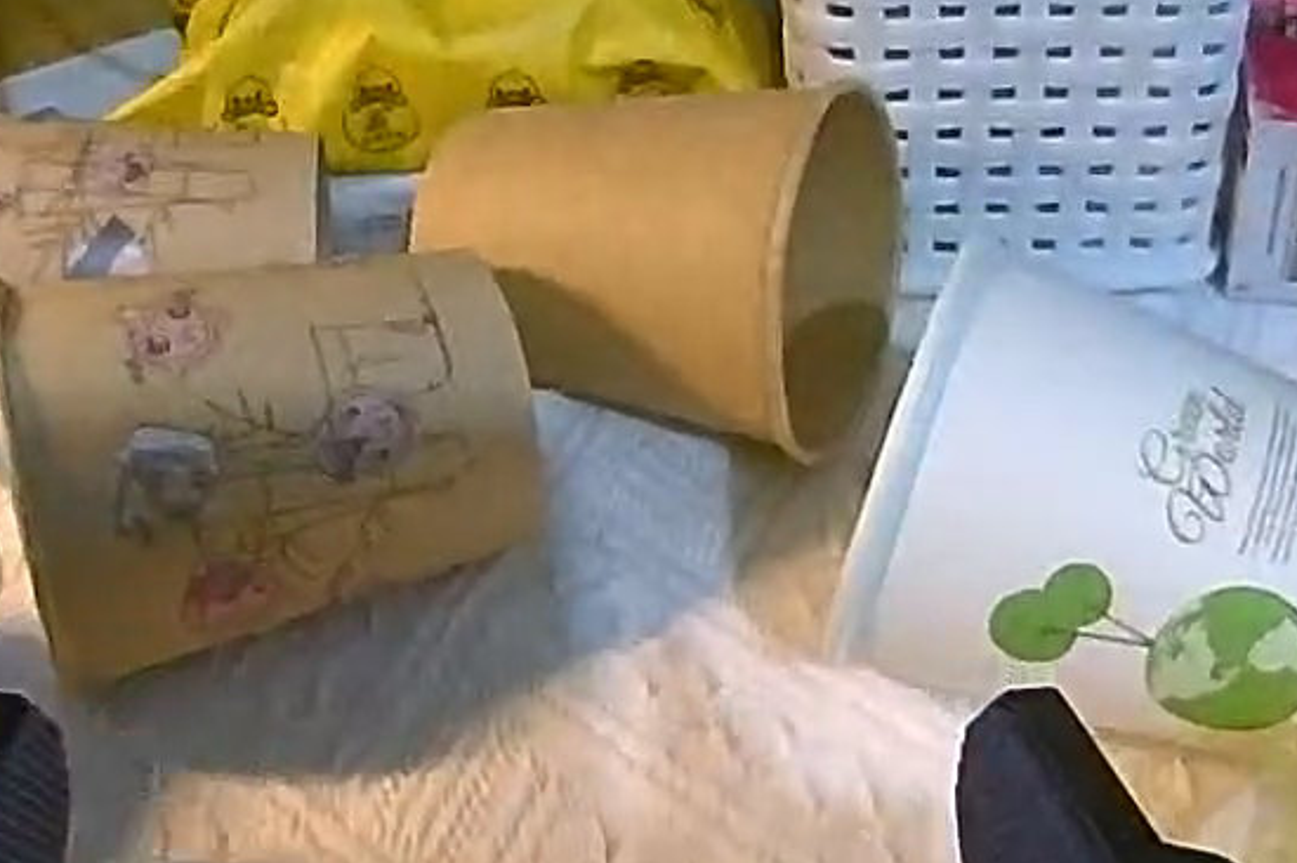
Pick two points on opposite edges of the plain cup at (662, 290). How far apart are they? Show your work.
Actual size ≈ 5.7 cm
Edges: (649, 100), (671, 420)
Size in pixels = √((671 − 649)² + (420 − 100)²) = 321 px
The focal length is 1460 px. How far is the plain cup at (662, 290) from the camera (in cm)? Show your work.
Depth = focal length × actual size ÷ size in pixels = 1460 × 5.7 ÷ 321 = 25.9 cm
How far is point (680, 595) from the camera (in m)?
0.250
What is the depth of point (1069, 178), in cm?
27.9
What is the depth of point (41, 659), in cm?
25.0
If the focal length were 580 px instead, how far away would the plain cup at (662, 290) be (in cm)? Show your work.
Depth = focal length × actual size ÷ size in pixels = 580 × 5.7 ÷ 321 = 10.3 cm
